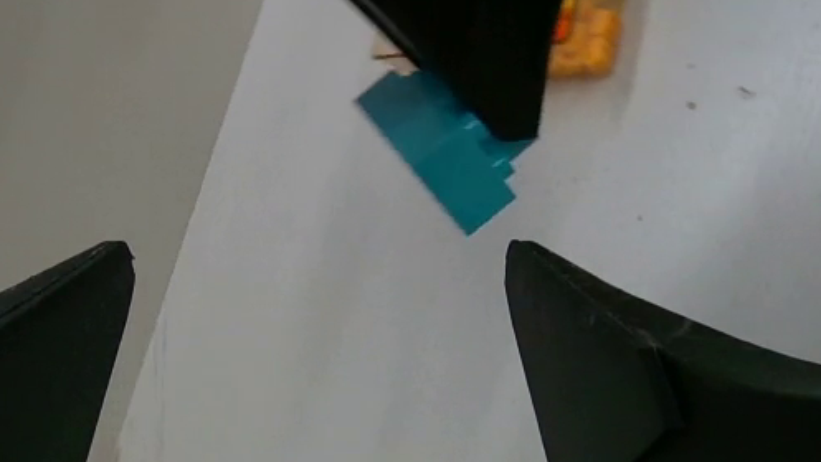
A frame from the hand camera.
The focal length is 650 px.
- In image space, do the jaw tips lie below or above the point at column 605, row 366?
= above
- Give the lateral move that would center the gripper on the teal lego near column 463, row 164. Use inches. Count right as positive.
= 1.6
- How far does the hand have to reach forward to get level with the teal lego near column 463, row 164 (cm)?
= 3.6
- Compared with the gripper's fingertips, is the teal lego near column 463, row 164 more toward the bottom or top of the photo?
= top
